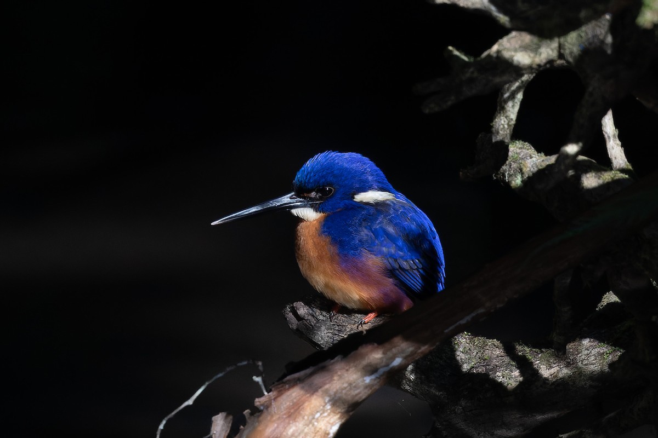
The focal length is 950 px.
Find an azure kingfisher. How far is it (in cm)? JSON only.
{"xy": [359, 236], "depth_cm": 45.4}
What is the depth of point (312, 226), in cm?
46.8
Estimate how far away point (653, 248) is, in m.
0.373
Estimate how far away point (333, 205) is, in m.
0.472
